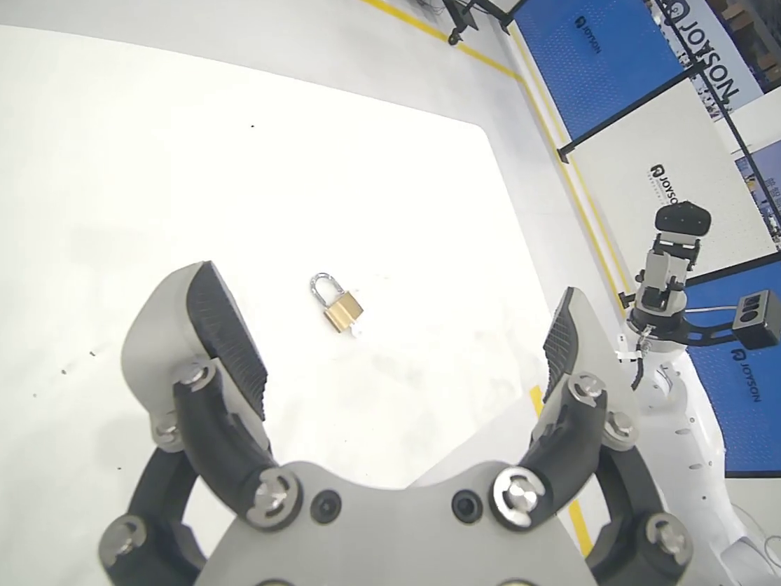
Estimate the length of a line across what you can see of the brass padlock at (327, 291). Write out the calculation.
True span ~ 7.8 cm
Endpoints: (314, 275), (352, 323)
Apparent span = sqrt((352 - 314)**2 + (323 - 275)**2) = 61 px
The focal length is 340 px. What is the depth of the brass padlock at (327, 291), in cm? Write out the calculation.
Depth = focal length * true span / apparent span = 340 * 7.8 / 61 = 43.5 cm
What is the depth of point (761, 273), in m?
2.108
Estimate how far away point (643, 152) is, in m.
2.527
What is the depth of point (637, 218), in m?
2.654
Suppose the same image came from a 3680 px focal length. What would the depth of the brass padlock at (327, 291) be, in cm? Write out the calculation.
Depth = focal length * true span / apparent span = 3680 * 7.8 / 61 = 470.6 cm
